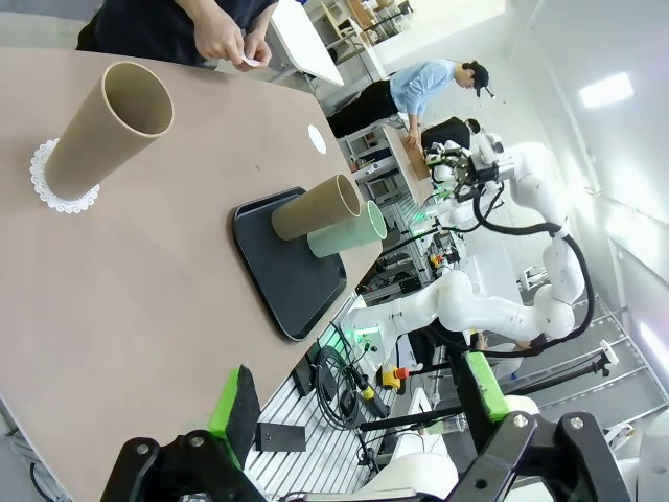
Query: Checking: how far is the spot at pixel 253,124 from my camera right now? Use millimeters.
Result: It's about 792 mm away.
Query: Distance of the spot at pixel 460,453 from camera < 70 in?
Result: No.
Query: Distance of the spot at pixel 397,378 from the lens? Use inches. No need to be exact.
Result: That's 49 in.
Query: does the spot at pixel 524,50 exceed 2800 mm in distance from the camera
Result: Yes.
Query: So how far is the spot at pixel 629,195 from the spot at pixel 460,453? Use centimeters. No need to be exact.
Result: 302 cm
